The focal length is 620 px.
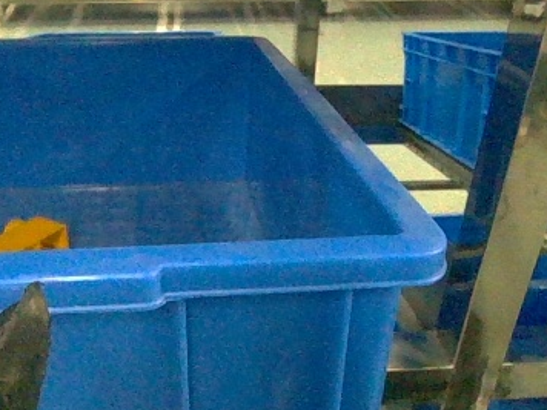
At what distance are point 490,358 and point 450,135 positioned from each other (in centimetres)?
55.2

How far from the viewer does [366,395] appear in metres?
0.285

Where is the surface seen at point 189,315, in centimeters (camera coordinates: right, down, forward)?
(-3.2, 4.2, 23.7)

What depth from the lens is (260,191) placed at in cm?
62.0

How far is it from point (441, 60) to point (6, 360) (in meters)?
0.957

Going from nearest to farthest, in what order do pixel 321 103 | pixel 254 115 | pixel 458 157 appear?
pixel 321 103 < pixel 254 115 < pixel 458 157

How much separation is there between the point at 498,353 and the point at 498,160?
15.5 centimetres

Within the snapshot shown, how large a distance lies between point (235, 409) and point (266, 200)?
0.326 m

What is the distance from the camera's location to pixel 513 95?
355 mm

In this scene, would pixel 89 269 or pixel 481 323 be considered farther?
pixel 481 323

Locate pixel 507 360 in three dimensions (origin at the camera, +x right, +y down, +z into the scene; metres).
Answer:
(0.174, 0.116, 0.473)

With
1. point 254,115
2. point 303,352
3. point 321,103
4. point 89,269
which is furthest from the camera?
point 254,115

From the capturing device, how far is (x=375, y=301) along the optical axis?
256mm

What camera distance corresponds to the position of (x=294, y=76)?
1.651ft

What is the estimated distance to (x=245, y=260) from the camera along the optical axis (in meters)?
0.227

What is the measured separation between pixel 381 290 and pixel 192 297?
3.07 inches

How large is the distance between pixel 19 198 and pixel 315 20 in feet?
1.939

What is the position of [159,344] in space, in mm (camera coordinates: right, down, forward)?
(-45, 54, 241)

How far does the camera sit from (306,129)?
42.0 cm

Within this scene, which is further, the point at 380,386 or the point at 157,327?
the point at 380,386

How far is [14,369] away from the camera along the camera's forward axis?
86mm

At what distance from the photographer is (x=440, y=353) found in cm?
46.4

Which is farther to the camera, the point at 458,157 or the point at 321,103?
the point at 458,157
